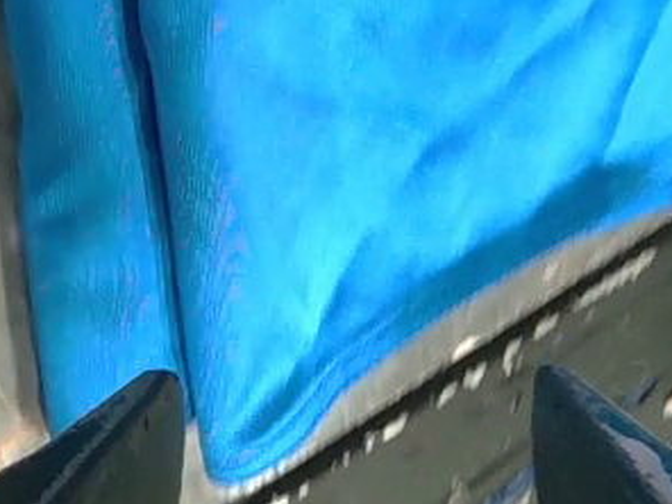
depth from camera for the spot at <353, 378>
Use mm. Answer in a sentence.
The estimated depth of the spot at <353, 378> from the camera is 223 millimetres.
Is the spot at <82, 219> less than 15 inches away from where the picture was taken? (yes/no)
yes
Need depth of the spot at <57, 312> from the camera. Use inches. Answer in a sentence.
The range from the camera to the spot at <57, 312> is 6.6 inches.
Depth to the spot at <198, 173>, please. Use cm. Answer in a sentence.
The distance from the camera to the spot at <198, 173> is 16.8 centimetres.
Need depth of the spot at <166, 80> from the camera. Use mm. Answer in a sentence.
The spot at <166, 80> sits 159 millimetres from the camera.
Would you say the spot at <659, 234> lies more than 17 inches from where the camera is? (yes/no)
no
